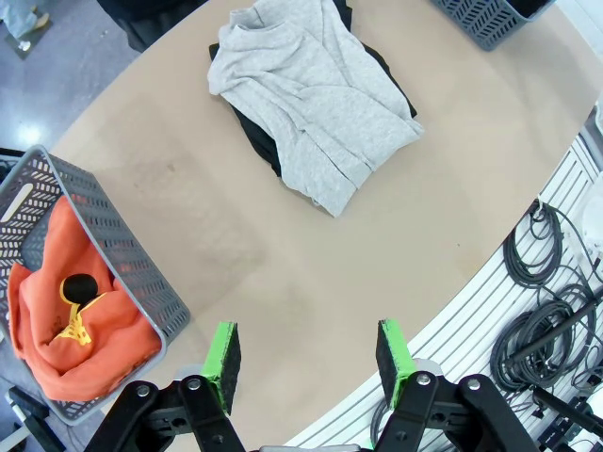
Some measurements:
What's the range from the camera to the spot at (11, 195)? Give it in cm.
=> 34.2 centimetres
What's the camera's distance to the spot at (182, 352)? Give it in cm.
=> 44.5 centimetres
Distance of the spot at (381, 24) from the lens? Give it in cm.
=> 45.8 centimetres
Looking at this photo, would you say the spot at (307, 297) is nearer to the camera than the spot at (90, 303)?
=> no
